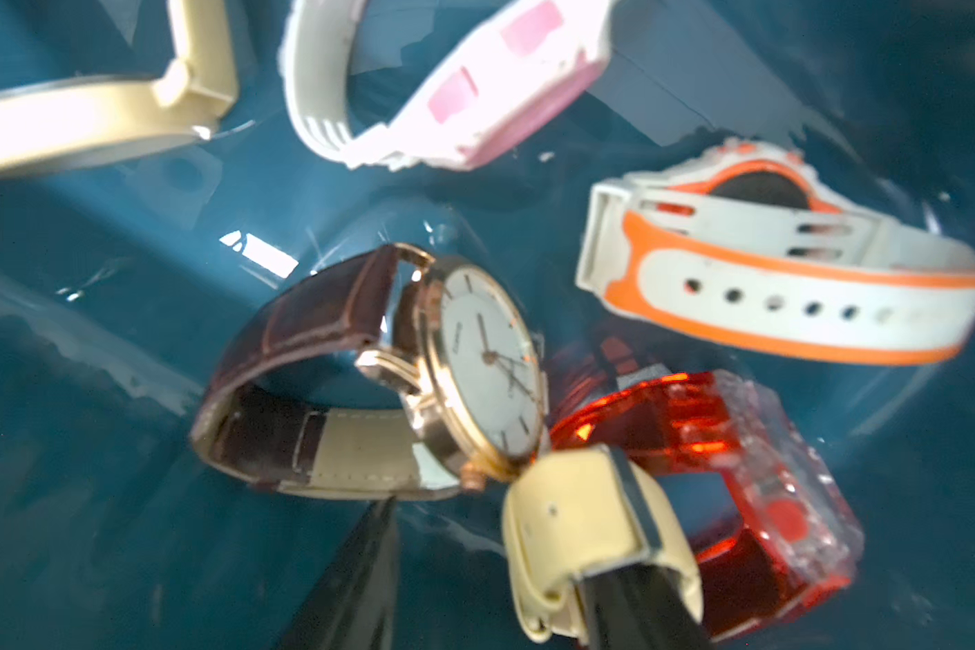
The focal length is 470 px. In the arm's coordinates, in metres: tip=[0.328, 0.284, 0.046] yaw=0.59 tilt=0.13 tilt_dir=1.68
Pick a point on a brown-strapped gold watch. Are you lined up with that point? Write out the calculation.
Brown-strapped gold watch: pixel (401, 371)
Going straight down, the gripper lands at: (480, 432)
Offset right in the image ≈ -0.014 m
Offset up in the image ≈ 0.041 m
Image right, in the arm's axes = (cos(yaw), sin(yaw)) = (cos(0.59), sin(0.59)) = (0.831, 0.556)
Image up, in the arm's axes = (-sin(yaw), cos(yaw)) = (-0.556, 0.831)
Move = offset right × image right + offset up × image up = -0.014 × (0.831, 0.556) + 0.041 × (-0.556, 0.831) = (-0.034, 0.026) m
Goal = tip + move = (0.328, 0.284) + (-0.034, 0.026) = (0.294, 0.310) m
Length of the move = √((-0.034)² + 0.026²) = 0.043 m
Lined up (within 0.02 m)? 0.043 ≥ 0.02, so no
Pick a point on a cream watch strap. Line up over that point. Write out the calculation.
Cream watch strap: pixel (581, 515)
Going straight down, the gripper lands at: (480, 432)
Offset right in the image ≈ 0.013 m
Offset up in the image ≈ 0.024 m (as if seen from straight overhead; perspective puts the point's pixel below the landing spot)
Image right, in the arm's axes = (cos(yaw), sin(yaw)) = (cos(0.59), sin(0.59)) = (0.831, 0.556)
Image up, in the arm's axes = (-sin(yaw), cos(yaw)) = (-0.556, 0.831)
Move = offset right × image right + offset up × image up = 0.013 × (0.831, 0.556) + 0.024 × (-0.556, 0.831) = (-0.003, 0.027) m
Goal = tip + move = (0.328, 0.284) + (-0.003, 0.027) = (0.325, 0.311) m
Length of the move = √((-0.003)² + 0.027²) = 0.027 m
Lined up to begin with (within 0.02 m)? 0.027 ≥ 0.02, so no
